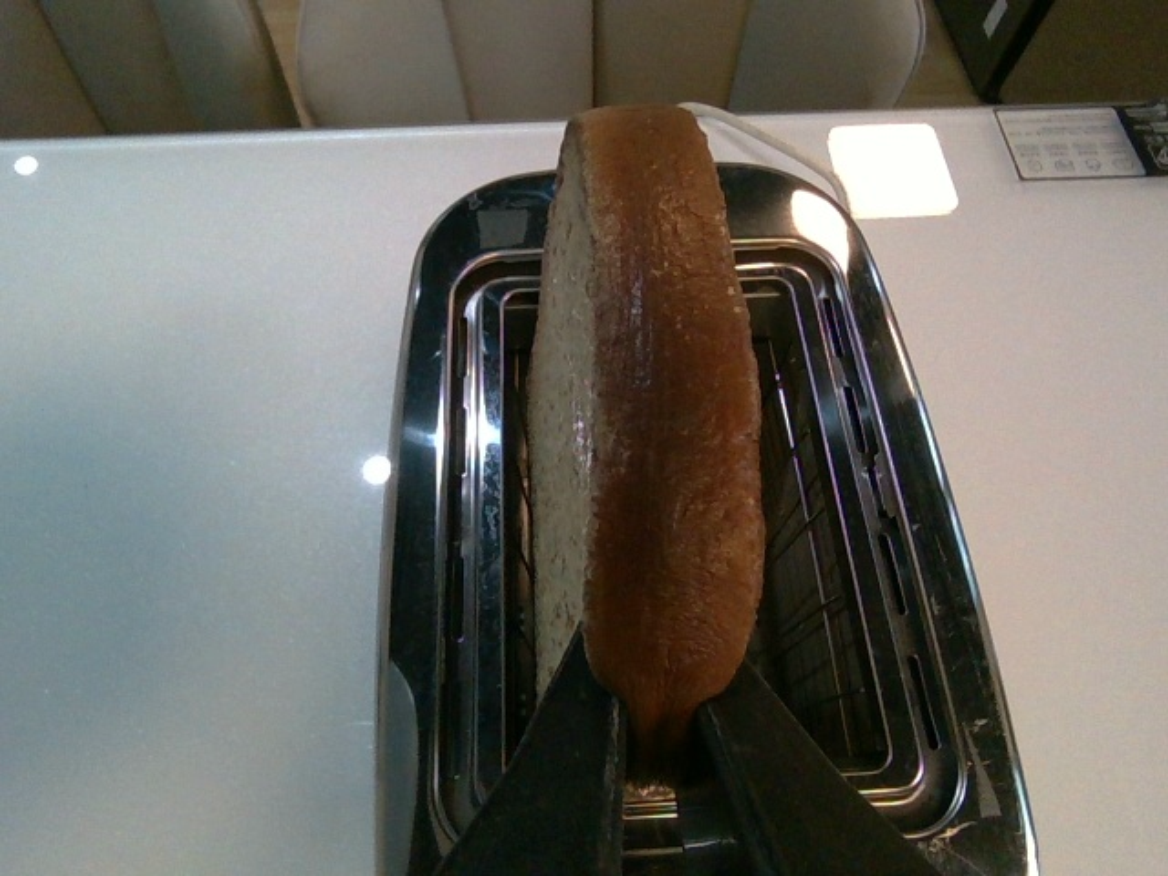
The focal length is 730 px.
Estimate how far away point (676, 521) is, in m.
0.076
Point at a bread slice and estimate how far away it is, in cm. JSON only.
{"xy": [643, 384], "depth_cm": 7.8}
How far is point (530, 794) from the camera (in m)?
0.063
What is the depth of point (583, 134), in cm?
9.5
